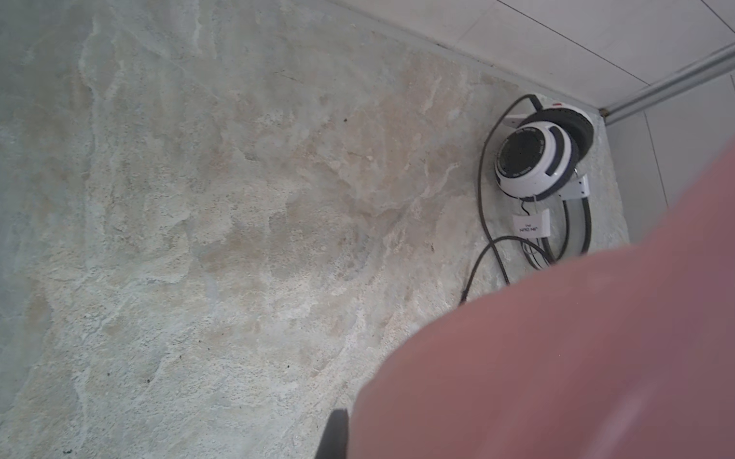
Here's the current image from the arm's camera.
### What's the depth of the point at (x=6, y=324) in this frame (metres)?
Approximately 0.201m

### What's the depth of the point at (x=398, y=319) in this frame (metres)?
Approximately 0.362m

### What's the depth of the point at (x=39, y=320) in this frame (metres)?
Approximately 0.211m

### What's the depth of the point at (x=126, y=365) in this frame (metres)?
Approximately 0.230m

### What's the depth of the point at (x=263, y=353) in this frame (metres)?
Approximately 0.282m

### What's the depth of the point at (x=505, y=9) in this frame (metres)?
Approximately 0.485m

